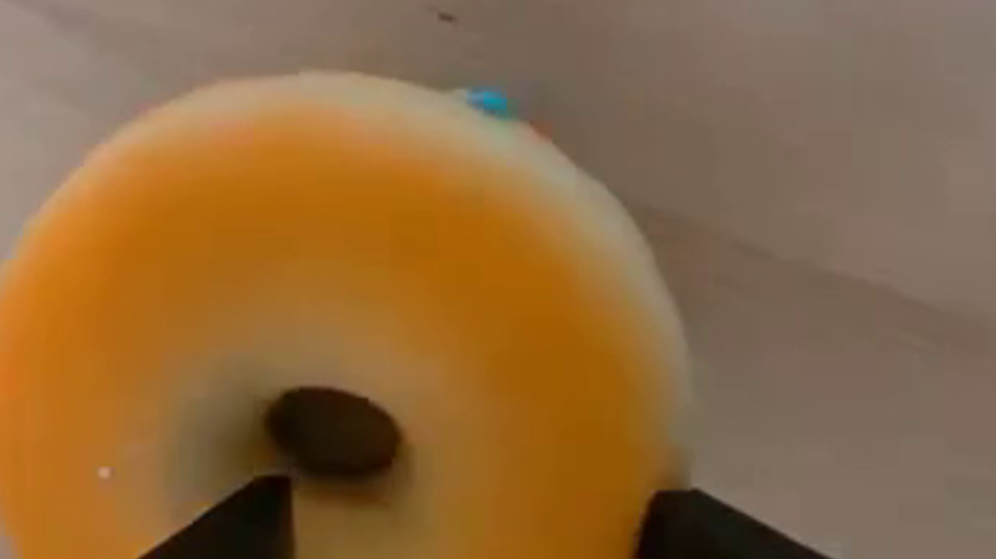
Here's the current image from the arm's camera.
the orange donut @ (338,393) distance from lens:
11 cm
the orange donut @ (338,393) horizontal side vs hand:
left
